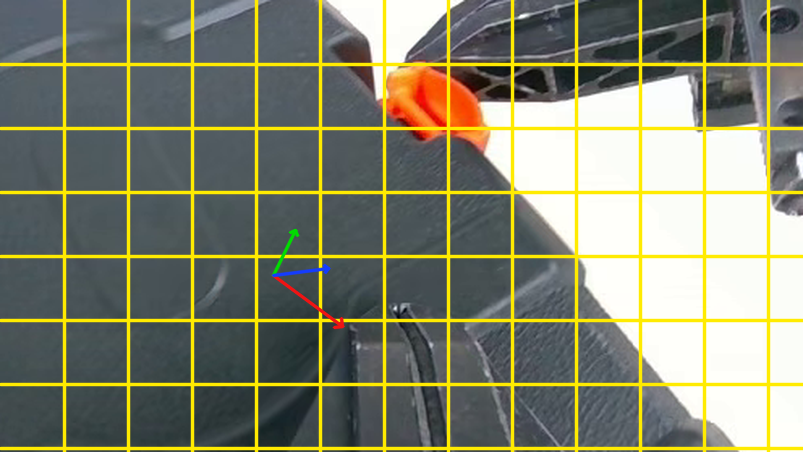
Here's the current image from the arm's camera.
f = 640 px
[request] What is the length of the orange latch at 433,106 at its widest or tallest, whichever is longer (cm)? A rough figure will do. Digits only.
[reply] 3
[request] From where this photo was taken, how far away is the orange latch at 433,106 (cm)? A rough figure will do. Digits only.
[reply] 14
